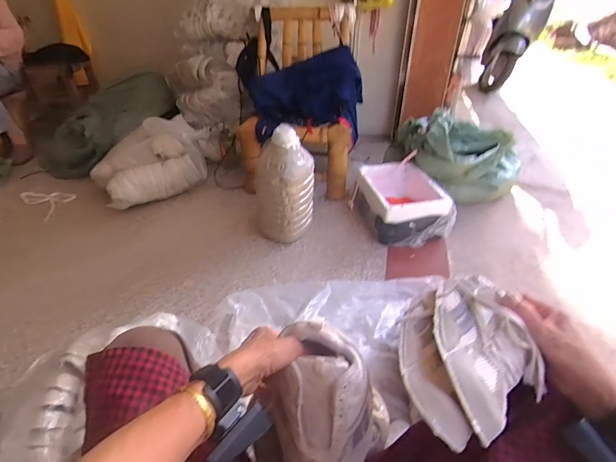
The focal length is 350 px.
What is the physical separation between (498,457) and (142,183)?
4.642ft

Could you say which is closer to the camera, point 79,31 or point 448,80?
point 448,80

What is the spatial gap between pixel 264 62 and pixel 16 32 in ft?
4.244

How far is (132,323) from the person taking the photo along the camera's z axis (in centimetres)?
84.8

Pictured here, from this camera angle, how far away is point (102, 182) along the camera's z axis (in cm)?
144.4

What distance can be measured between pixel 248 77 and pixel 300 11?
13.30 inches

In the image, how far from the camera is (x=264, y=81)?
4.796 feet

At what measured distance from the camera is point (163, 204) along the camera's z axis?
150.4cm

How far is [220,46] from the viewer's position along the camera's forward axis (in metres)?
1.641

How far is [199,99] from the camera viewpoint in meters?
1.671

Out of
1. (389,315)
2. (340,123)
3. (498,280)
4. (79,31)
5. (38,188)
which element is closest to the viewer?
(389,315)

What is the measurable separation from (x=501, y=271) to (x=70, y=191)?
180.9cm

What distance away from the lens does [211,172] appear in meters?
1.656

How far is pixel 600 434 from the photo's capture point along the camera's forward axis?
0.353 meters

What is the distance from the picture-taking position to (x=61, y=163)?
1651 mm

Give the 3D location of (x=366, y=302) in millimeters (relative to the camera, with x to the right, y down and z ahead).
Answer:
(179, 220, 1073)

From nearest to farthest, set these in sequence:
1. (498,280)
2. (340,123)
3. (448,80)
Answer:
1. (498,280)
2. (340,123)
3. (448,80)

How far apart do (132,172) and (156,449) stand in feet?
4.228

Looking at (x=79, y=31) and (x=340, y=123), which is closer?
(x=340, y=123)

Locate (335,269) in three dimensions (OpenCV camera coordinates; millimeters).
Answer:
(94, 127, 1174)

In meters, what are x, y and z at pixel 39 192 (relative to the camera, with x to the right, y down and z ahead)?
(-1.195, -0.172, 1.561)

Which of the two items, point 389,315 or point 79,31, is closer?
point 389,315

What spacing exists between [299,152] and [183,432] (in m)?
0.961
